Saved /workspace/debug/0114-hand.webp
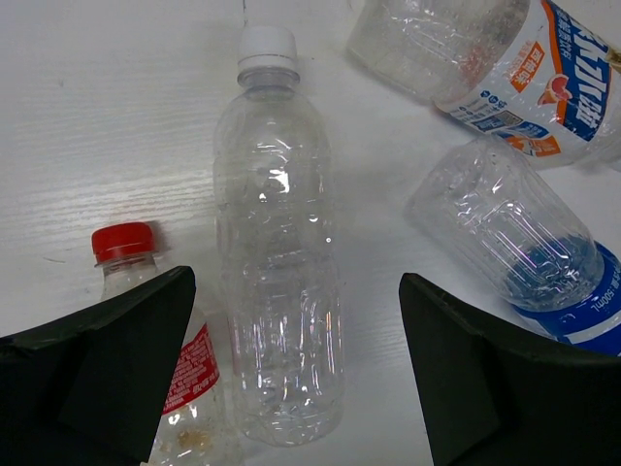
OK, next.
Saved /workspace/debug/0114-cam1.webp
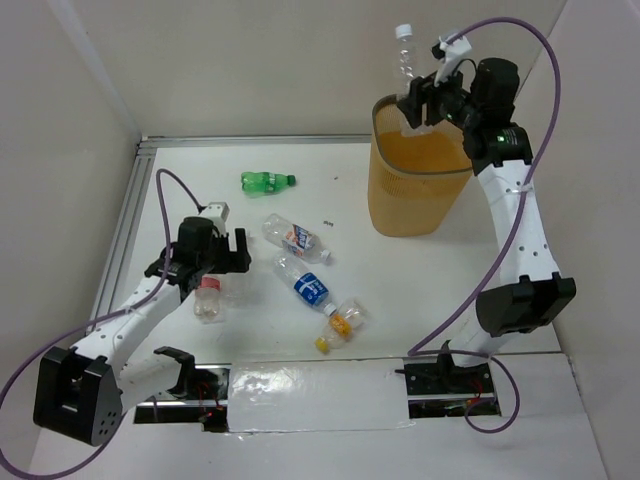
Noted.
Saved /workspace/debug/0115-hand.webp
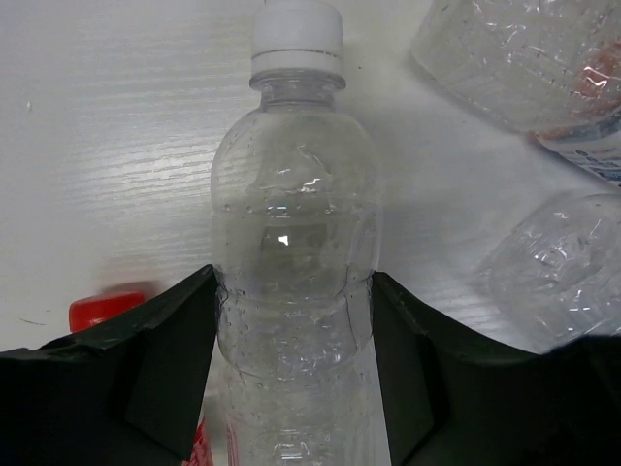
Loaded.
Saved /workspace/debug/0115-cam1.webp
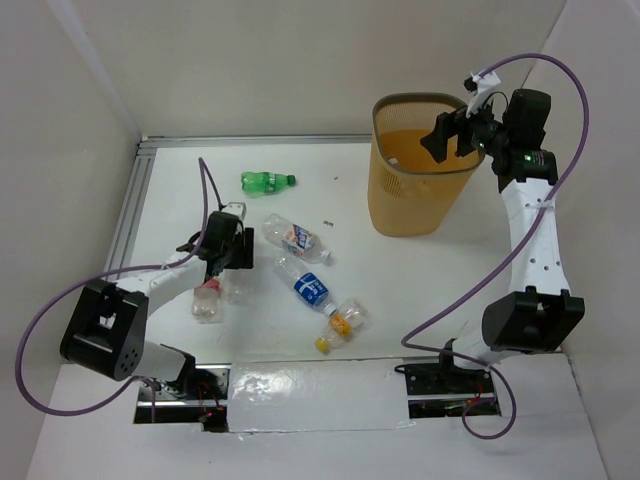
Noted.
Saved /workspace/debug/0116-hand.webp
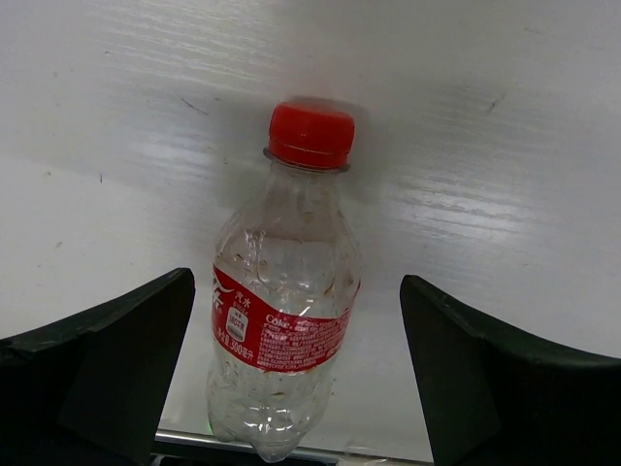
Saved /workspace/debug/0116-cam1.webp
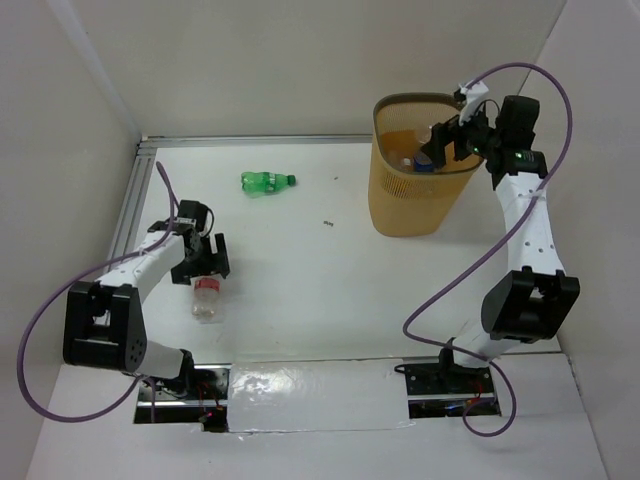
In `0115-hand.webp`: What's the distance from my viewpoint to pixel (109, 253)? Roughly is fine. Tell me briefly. In camera coordinates, pixel (109, 253) has a depth of 0.18m.
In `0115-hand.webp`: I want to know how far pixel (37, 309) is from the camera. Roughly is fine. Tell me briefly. The photo places pixel (37, 309) at a depth of 0.18m.
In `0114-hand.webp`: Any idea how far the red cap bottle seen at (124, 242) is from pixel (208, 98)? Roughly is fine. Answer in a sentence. distance from the red cap bottle seen at (124, 242) to pixel (208, 98) is roughly 0.10m
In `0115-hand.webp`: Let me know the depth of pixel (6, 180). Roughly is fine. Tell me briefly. In camera coordinates, pixel (6, 180) has a depth of 0.17m.
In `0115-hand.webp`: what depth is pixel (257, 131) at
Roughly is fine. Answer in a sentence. From where the picture was taken, pixel (257, 131) is about 0.12m away.
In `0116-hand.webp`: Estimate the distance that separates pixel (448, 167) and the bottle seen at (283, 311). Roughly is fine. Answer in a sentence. Pixel (448, 167) and the bottle seen at (283, 311) sit about 0.09m from each other.
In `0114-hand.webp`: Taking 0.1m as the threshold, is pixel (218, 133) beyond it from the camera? Yes
